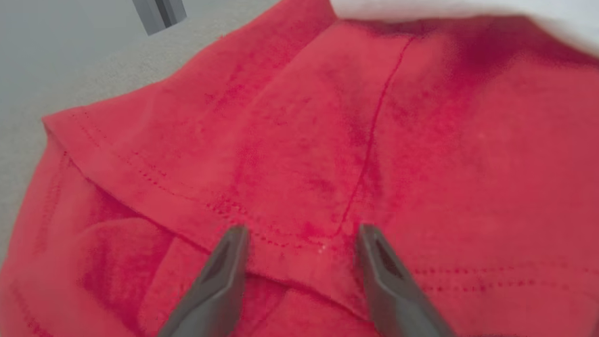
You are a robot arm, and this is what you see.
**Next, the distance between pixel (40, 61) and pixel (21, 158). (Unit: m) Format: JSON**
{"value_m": 0.335}

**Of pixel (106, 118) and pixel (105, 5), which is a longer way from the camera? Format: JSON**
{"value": "pixel (105, 5)"}

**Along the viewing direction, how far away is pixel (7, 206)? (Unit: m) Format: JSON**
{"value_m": 0.140}

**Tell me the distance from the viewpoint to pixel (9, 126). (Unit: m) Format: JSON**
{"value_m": 0.188}

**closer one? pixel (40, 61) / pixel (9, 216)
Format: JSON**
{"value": "pixel (9, 216)"}

